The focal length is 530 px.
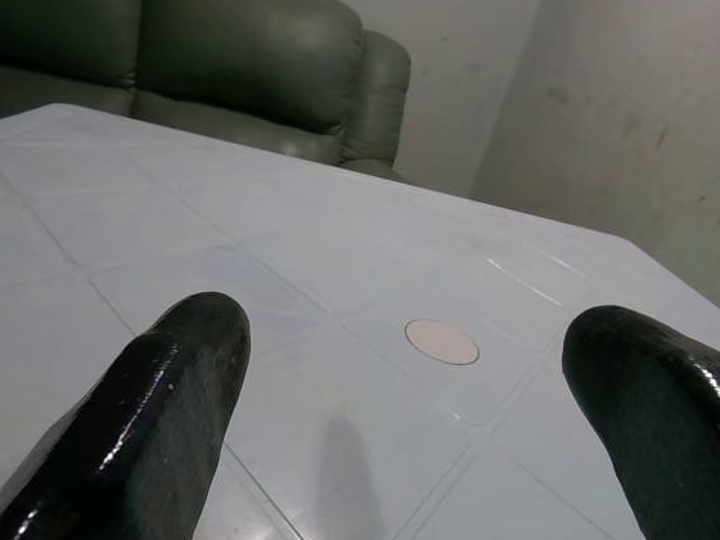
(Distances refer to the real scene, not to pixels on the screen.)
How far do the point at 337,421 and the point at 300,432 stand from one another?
0.81 inches

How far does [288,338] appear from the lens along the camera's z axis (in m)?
0.290

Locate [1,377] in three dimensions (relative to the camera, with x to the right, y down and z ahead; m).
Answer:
(-0.142, 0.043, 0.210)

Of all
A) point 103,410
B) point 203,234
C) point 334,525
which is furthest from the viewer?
point 203,234

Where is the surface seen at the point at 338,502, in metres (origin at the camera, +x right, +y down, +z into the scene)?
(-0.008, 0.088, 0.198)

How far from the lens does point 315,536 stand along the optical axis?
181 millimetres

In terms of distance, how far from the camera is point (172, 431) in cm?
6.8

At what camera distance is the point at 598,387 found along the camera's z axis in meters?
0.090

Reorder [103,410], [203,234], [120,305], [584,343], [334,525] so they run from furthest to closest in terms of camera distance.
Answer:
[203,234], [120,305], [334,525], [584,343], [103,410]

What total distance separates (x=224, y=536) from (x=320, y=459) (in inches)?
2.07

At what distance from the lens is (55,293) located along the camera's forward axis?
0.271m

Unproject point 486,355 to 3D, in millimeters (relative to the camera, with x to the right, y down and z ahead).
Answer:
(82, 55, 335)

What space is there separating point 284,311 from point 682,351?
0.260m

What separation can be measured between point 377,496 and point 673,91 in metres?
1.043

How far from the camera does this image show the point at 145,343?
0.075 metres

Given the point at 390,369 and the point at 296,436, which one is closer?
the point at 296,436

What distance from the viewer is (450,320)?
1.202ft

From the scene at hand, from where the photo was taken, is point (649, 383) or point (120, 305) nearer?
point (649, 383)

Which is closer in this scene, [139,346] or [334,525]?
[139,346]

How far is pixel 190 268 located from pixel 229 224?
0.090m

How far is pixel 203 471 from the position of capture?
81mm

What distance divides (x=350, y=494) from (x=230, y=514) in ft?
0.153

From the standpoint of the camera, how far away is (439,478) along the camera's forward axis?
0.732 ft
